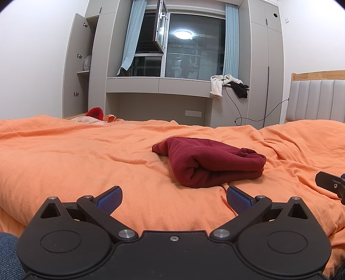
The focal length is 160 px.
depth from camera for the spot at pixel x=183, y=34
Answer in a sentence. The depth at the spot at pixel x=183, y=34 is 2335 millimeters.
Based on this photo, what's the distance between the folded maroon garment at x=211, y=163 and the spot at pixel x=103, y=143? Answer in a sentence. A string stretched from the folded maroon garment at x=211, y=163 to the spot at pixel x=103, y=143 would measure 381 millimeters.
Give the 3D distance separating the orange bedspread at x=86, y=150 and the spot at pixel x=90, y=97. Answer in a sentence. A straight line from the orange bedspread at x=86, y=150 to the spot at pixel x=90, y=97 would be 1862 millimeters long.
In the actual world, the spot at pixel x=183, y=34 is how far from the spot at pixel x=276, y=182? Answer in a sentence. The segment joining the spot at pixel x=183, y=34 and the spot at pixel x=276, y=182 has a length of 2918 millimeters.
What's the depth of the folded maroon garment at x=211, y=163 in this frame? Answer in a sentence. The folded maroon garment at x=211, y=163 has a depth from the camera of 288 millimeters.
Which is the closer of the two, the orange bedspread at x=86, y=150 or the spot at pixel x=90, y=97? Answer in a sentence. Of the spot at pixel x=90, y=97 and the orange bedspread at x=86, y=150, the one nearer the lens is the orange bedspread at x=86, y=150.
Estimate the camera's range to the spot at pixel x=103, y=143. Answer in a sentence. The spot at pixel x=103, y=143 is at a depth of 508 millimeters.
